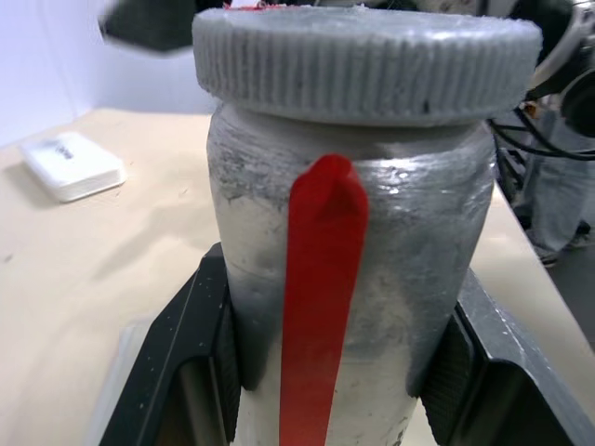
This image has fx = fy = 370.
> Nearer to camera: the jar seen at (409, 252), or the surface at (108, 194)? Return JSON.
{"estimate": "jar seen at (409, 252)"}
